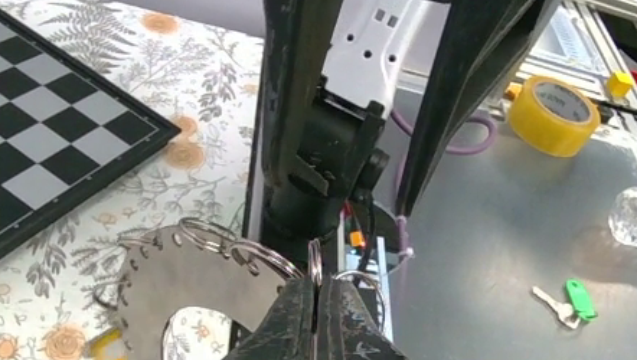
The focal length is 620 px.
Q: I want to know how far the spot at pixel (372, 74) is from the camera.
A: Roughly 45.4 cm.
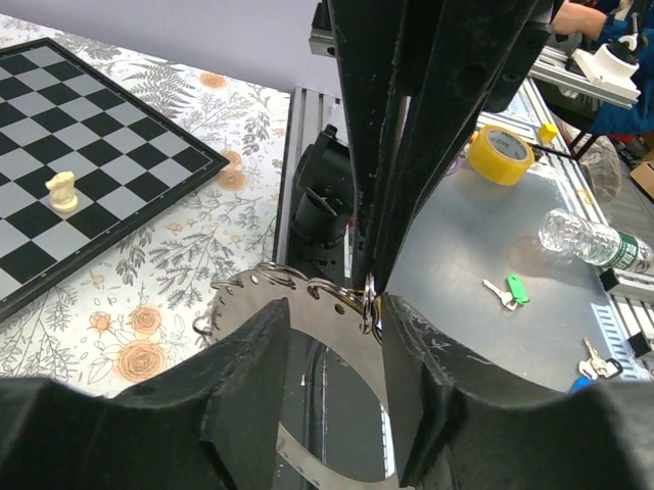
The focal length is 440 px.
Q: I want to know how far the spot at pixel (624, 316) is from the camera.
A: Roughly 63.7 cm.
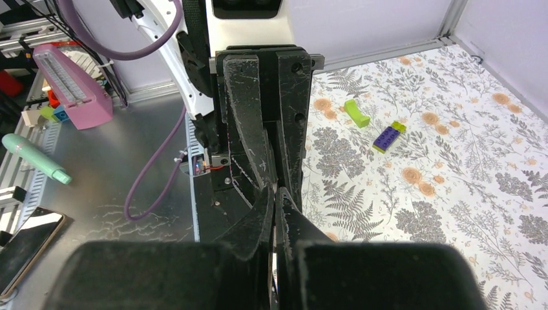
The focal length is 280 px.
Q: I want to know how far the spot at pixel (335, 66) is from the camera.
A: Roughly 84.4 cm.
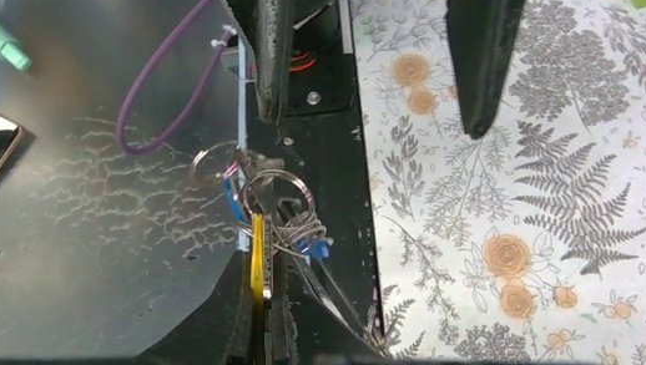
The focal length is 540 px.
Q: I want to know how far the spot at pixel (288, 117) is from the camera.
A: Roughly 57.9 cm.
